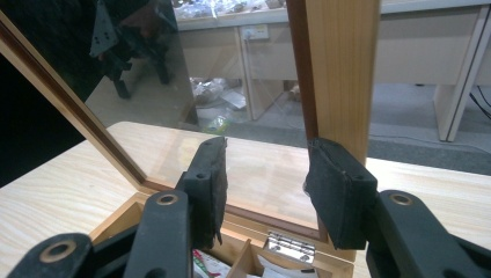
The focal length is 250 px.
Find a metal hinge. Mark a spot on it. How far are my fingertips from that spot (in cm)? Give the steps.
Where the fingertips would meet: at (265, 153), depth ≈ 11.2 cm
Metal hinge: at (299, 250), depth ≈ 19.3 cm
Forward = object depth − fingertip depth = 19.3 − 11.2 = 8.1 cm
Right of the fingertips ≈ 3.3 cm
Down from the fingertips ≈ 8.0 cm
Straight-line distance = √(forward² + right² + down²) = √(8.1² + 3.3² + 8.0²) = 11.9 cm
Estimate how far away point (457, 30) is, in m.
1.132
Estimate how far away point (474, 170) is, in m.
1.155
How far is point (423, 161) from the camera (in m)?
1.252
